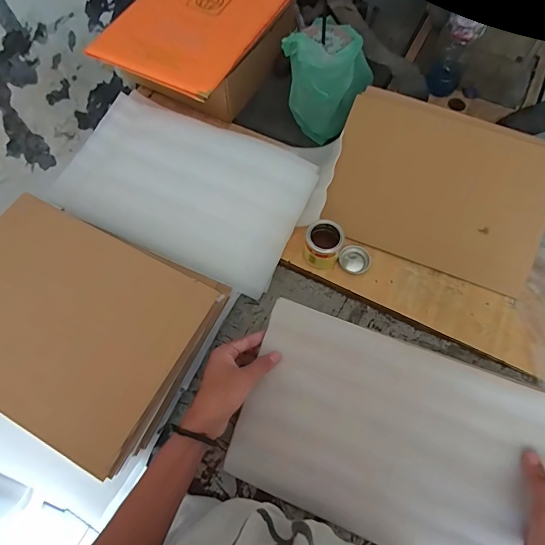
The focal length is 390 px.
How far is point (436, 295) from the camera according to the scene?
1.979 feet

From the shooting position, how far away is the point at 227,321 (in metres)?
0.60

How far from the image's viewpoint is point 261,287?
599 millimetres

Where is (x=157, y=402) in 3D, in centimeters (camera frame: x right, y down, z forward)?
(-13.7, 15.5, 47.0)

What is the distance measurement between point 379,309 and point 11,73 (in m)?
1.04

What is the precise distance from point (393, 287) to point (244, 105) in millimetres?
449

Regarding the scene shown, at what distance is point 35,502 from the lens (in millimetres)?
1011

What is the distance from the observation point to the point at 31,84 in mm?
1028

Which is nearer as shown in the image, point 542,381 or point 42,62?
point 542,381

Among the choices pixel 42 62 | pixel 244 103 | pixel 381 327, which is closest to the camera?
pixel 381 327

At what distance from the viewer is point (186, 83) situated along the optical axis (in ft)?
2.02

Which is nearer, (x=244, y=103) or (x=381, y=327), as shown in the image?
(x=381, y=327)

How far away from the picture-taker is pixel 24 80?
1007mm

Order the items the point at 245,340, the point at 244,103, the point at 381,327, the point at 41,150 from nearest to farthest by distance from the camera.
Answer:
the point at 245,340 < the point at 381,327 < the point at 244,103 < the point at 41,150

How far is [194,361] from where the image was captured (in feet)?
1.74

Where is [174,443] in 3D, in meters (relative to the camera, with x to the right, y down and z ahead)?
(-0.105, 0.183, 0.419)

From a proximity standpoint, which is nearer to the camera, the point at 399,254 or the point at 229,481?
the point at 229,481

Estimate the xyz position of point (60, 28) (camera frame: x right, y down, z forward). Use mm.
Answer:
(-556, -642, 1033)

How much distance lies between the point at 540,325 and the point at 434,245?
0.628 ft

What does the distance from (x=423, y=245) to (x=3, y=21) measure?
1050mm

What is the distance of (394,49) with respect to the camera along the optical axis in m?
0.82

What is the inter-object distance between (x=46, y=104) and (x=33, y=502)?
1061 millimetres

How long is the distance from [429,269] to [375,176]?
16.9 cm
